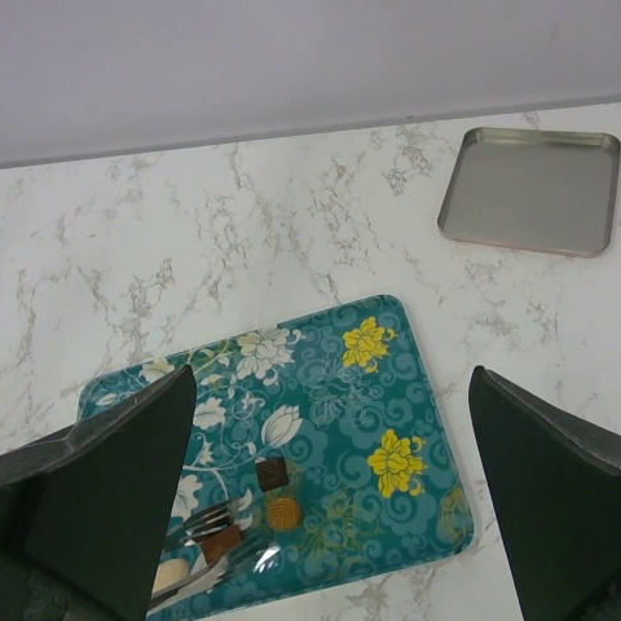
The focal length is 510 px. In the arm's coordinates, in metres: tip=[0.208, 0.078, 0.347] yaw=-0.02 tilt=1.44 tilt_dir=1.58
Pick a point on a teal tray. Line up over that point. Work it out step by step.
Teal tray: pixel (327, 391)
Going straight down, the gripper lands at: (424, 546)
Gap right in the picture ≈ -0.082 m
Gap up in the picture ≈ 0.149 m
Picture right, in the arm's axes = (cos(yaw), sin(yaw)) = (cos(-0.02), sin(-0.02)) = (1.000, -0.020)
Picture up, in the arm's axes = (-sin(yaw), cos(yaw)) = (0.020, 1.000)
Move = gap right · picture right + gap up · picture up = -0.082 · (1.000, -0.020) + 0.149 · (0.020, 1.000) = (-0.079, 0.151) m
Goal = tip + move = (0.208, 0.078) + (-0.079, 0.151) = (0.129, 0.229) m
Length of the move = √((-0.079)² + 0.151²) = 0.170 m
Already lined up (within 0.02 m)? 0.170 ≥ 0.02, so no
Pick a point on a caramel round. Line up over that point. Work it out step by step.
Caramel round: pixel (283, 514)
Going straight down, the gripper lands at: (424, 546)
Gap right in the picture ≈ -0.118 m
Gap up in the picture ≈ 0.029 m
Picture right, in the arm's axes = (cos(yaw), sin(yaw)) = (cos(-0.02), sin(-0.02)) = (1.000, -0.020)
Picture up, in the arm's axes = (-sin(yaw), cos(yaw)) = (0.020, 1.000)
Move = gap right · picture right + gap up · picture up = -0.118 · (1.000, -0.020) + 0.029 · (0.020, 1.000) = (-0.117, 0.031) m
Goal = tip + move = (0.208, 0.078) + (-0.117, 0.031) = (0.091, 0.109) m
Length of the move = √((-0.117)² + 0.031²) = 0.121 m
Already lined up (within 0.02 m)? 0.121 ≥ 0.02, so no
